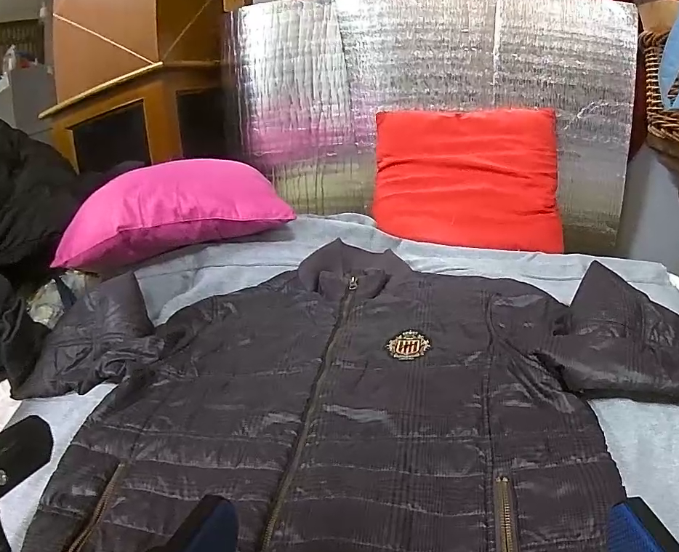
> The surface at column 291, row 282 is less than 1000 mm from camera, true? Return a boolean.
True
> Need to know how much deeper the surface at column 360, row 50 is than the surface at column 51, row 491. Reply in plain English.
Along the optical axis, the surface at column 360, row 50 is offset behind the surface at column 51, row 491 by 632 mm.
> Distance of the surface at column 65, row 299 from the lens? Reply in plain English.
The distance between the lens and the surface at column 65, row 299 is 683 mm.
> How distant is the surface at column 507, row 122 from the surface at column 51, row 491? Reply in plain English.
In the real scene, the surface at column 51, row 491 and the surface at column 507, row 122 are separated by 992 mm, point to point.
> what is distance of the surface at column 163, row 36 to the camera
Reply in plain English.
The distance between the lens and the surface at column 163, row 36 is 872 mm.
